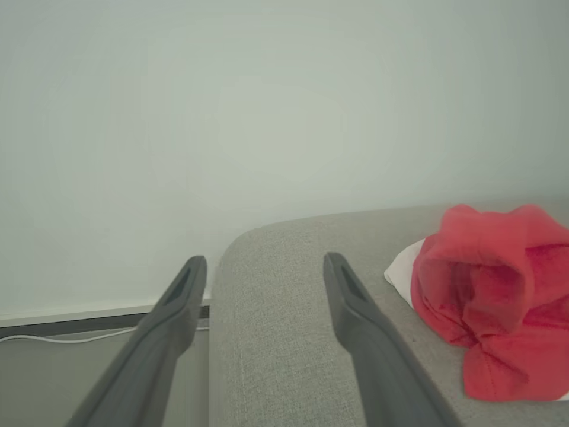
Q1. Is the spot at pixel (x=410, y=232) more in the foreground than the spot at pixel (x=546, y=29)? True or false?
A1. true

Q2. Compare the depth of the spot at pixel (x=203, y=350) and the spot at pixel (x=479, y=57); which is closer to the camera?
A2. the spot at pixel (x=479, y=57)

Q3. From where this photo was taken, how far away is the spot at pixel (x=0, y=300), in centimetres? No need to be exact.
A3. approx. 58 centimeters

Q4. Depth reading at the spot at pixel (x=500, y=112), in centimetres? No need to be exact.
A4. approx. 60 centimeters

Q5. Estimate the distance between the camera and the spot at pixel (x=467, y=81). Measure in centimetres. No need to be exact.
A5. approx. 56 centimeters

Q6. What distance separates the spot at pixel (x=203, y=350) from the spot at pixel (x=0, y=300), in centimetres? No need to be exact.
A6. approx. 47 centimeters

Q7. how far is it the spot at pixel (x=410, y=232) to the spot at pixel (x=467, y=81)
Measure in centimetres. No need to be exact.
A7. approx. 34 centimeters

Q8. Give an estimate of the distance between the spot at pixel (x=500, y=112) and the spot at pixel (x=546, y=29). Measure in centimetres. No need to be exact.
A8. approx. 14 centimeters

